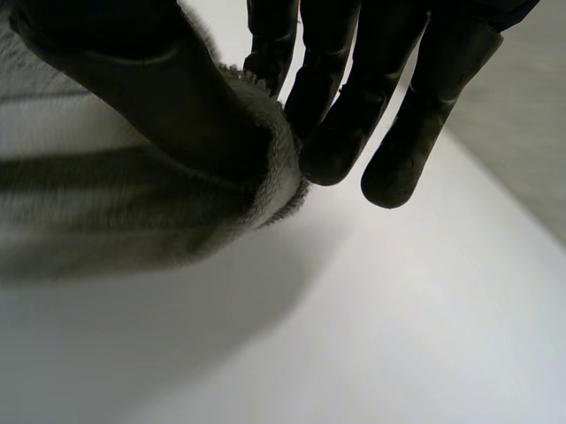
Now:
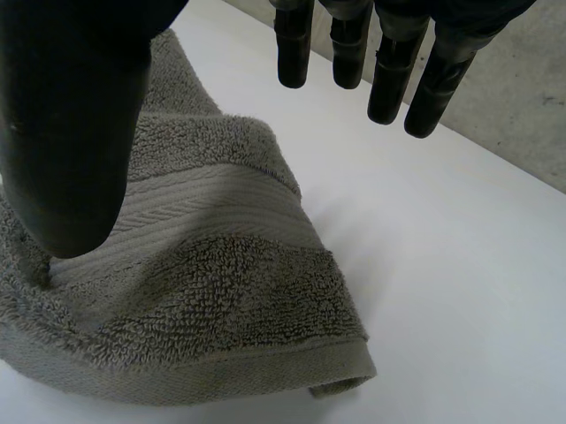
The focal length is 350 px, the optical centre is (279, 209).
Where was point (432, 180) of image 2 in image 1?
[480, 228]
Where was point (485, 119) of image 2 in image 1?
[527, 172]
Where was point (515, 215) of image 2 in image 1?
[551, 285]
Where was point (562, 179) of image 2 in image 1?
out of view
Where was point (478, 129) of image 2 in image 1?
[517, 180]
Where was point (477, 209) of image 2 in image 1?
[520, 271]
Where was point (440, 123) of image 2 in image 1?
[478, 163]
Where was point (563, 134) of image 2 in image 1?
out of view
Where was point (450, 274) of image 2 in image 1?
[505, 347]
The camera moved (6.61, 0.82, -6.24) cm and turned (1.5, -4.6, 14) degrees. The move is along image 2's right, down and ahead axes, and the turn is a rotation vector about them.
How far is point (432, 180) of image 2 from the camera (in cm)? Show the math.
Same point in image 1: (480, 228)
Lens distortion: small
Without the rotation = (480, 228) rotated by (-1.5, 4.6, -14) degrees = (519, 183)
Parallax in x = 519 - 432 = 87 px
Pixels from centre = 519 - 279 = 240 px
Depth = (focal length × move right - pixels from centre × move ahead) / parallax = (350 × 6.61 - 240 × (-6.24)) / 87 = (2313.5 - (-1497.6)) / 87 = 3811.1 / 87 = 43.8 cm
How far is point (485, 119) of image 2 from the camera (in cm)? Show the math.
Same point in image 1: (527, 172)
Lens distortion: small
Without the rotation = (527, 172) rotated by (-1.5, 4.6, -14) degrees = (554, 113)
Parallax in x = 554 - 485 = 69 px
Pixels from centre = 554 - 279 = 275 px
Depth = (focal length × move right - pixels from centre × move ahead) / parallax = (350 × 6.61 - 275 × (-6.24)) / 69 = (2313.5 - (-1716)) / 69 = 4029.5 / 69 = 58.4 cm
